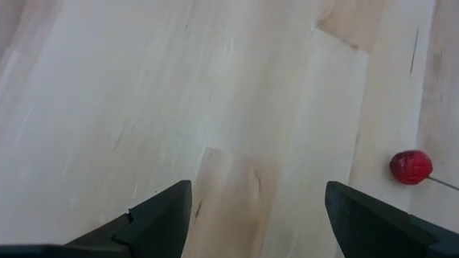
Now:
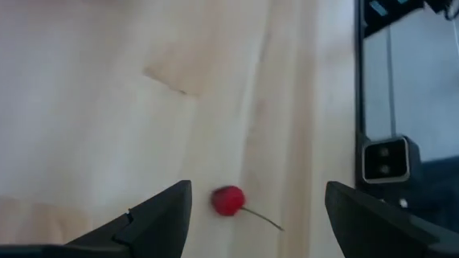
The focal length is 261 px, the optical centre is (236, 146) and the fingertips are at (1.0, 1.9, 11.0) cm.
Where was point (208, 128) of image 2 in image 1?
[382, 86]
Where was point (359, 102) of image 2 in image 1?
out of view
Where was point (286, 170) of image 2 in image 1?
out of view
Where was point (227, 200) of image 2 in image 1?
[413, 167]
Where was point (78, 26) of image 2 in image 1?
out of view
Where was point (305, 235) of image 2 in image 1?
out of view
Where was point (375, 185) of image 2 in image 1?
out of view
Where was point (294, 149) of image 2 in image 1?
out of view
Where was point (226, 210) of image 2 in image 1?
[411, 177]
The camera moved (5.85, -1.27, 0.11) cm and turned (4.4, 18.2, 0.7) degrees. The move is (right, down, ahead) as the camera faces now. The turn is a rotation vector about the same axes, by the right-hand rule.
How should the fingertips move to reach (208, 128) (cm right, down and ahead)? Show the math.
Same point in image 1: (382, 86)
Lens distortion: small
Without the rotation = (382, 86) rotated by (-4.4, -18.2, -0.7) degrees = (285, 111)
Disparity in x = 285 - 208 = 77 px
Pixels from centre = 285 - 236 = 49 px
Depth = (focal length × move right - pixels from centre × move ahead) / disparity = (261 × 5.85 - 49 × 0.11) / 77 = (1526.85 - 5.39) / 77 = 1521.46 / 77 = 19.8 cm
Right of the camera = (x - centre x) × depth / focal length = (208 - 236) × 19.8 / 261 = -2.1 cm
Down from the camera = (y - centre y) × depth / focal length = (128 - 146) × 19.8 / 261 = -1.4 cm
From the fingertips = (right, down, depth) - fingertips = (-2.1, -1.4, 19.8) - (1.0, 1.9, 11.0) = (-3.1, -3.3, 8.8) cm
Would the fingertips close on that exact spot? no
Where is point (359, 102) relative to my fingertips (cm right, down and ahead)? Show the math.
Same point in image 1: out of view, so can't triangulate
Estimated depth ≈ 31.2 cm
Right of the camera ≈ 14.9 cm
Down from the camera ≈ -5.3 cm
From the fingertips = (right, down, depth) - fingertips = (14.9, -5.3, 31.2) - (1.0, 1.9, 11.0) = (13.9, -7.2, 20.2) cm
Would the fingertips close on that exact spot? no
